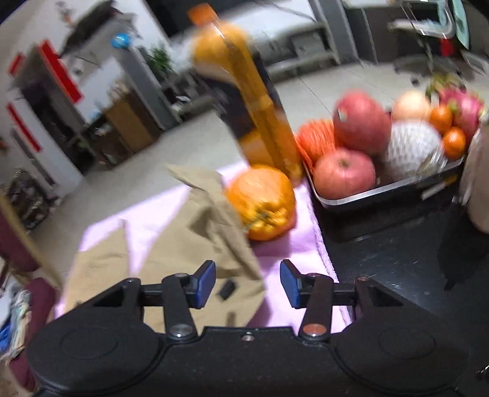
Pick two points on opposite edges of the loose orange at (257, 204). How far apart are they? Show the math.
True size ≈ 7.0 cm
Opposite edges: (239, 215), (292, 187)
Apparent size = √((292 - 239)² + (215 - 187)²) = 60 px
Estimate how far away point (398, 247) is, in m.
0.231
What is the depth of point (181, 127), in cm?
207.9
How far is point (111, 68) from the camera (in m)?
1.712
